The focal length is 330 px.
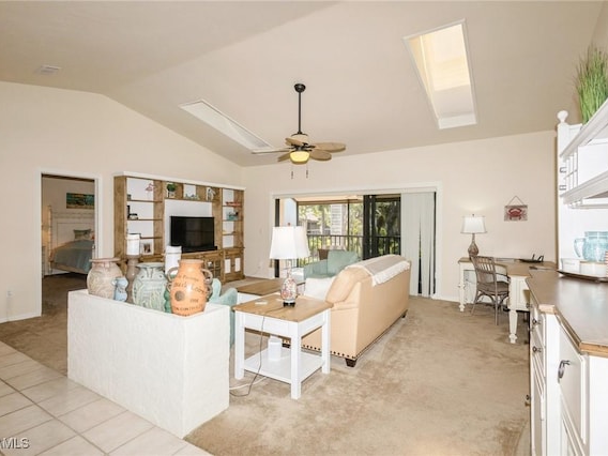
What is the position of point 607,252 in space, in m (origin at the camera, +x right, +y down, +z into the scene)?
(1.76, 0.14, 1.97)

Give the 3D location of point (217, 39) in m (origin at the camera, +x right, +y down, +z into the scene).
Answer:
(-0.91, -2.00, 3.50)

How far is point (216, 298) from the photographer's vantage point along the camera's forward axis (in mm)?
2872

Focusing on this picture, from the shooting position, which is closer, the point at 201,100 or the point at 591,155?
the point at 591,155

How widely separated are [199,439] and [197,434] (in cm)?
6

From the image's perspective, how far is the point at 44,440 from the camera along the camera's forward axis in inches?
79.4

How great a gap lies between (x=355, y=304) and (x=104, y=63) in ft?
13.3

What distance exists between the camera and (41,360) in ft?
10.5

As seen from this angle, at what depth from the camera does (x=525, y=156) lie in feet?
16.7

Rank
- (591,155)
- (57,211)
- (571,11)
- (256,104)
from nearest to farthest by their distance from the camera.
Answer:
(591,155)
(571,11)
(256,104)
(57,211)

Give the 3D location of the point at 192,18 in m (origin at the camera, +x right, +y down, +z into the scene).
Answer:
(-1.04, -1.95, 3.07)

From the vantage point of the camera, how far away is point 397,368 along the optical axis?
121 inches

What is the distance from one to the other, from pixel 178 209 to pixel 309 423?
5373 millimetres

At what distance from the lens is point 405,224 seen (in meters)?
6.28

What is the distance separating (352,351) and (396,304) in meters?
1.32

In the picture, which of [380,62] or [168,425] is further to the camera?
[380,62]

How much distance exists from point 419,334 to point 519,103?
320 cm

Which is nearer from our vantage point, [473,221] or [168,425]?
[168,425]

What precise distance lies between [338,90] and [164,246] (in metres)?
4.17

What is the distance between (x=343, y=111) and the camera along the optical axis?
4.91 meters

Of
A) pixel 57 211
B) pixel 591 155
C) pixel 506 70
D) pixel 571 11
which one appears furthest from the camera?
pixel 57 211

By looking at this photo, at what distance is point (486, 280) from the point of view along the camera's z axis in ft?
15.1

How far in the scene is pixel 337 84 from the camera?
424 centimetres
